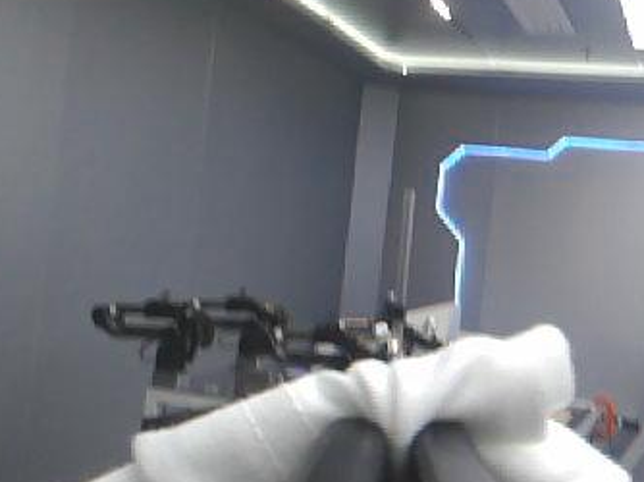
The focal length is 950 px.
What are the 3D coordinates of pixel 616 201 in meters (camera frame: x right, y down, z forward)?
(1.575, -0.212, 5.018)

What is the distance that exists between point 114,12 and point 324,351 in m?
1.484

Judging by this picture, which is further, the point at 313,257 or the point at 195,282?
the point at 313,257

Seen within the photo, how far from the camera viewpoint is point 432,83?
209.00 inches

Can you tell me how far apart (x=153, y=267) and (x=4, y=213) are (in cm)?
85.1

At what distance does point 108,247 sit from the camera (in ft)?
11.843

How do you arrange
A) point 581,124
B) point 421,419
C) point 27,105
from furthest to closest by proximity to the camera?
point 581,124 > point 27,105 > point 421,419

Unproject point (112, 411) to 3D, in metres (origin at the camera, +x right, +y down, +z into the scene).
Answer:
(-0.803, 0.658, 3.753)

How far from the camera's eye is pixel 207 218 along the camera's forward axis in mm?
4221

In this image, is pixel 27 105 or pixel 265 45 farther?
pixel 265 45

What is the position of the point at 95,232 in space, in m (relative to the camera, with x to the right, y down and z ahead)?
(-0.819, -0.032, 3.531)

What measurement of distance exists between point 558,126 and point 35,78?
2979mm

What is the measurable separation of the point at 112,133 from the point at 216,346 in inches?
34.50

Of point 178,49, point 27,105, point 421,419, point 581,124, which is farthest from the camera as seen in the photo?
point 581,124

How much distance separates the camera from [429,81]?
17.270 ft

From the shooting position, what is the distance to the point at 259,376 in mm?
3199

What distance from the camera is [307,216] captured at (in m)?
5.162

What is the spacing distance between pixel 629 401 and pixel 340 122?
2201 mm

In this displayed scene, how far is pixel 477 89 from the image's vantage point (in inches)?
206.88

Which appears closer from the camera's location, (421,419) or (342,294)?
(421,419)

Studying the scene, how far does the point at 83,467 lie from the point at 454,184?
8.890ft

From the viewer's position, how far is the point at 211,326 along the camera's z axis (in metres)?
3.130

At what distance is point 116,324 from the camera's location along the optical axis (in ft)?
10.029
